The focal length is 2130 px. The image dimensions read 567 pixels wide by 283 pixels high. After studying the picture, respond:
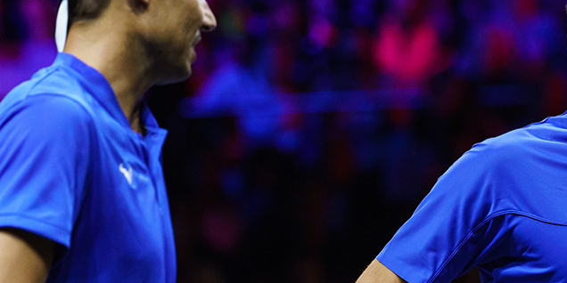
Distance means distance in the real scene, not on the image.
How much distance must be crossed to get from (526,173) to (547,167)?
0.06 meters

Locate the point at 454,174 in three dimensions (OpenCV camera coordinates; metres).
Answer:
(0.40, 0.08, 4.95)

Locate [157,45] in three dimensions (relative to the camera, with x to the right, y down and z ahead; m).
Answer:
(-0.29, -0.22, 4.91)

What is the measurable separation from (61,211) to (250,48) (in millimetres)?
13389

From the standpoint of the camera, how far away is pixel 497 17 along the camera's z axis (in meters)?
16.8

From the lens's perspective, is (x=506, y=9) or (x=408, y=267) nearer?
(x=408, y=267)

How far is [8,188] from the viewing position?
3883 millimetres

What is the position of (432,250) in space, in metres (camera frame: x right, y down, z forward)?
(0.34, 0.25, 4.89)

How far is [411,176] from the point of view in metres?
17.1

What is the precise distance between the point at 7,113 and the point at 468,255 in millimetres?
1292

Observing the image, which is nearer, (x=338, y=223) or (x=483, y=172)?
(x=483, y=172)

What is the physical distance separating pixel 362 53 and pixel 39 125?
43.0 ft

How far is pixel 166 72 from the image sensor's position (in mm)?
5025

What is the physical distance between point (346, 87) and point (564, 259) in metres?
12.6

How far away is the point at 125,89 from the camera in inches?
190

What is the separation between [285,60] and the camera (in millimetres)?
16965

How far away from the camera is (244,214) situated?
716 inches

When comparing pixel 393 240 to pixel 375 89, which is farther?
pixel 375 89

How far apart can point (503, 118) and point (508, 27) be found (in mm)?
937

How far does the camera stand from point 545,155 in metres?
4.98

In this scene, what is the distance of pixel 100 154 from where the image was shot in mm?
4324
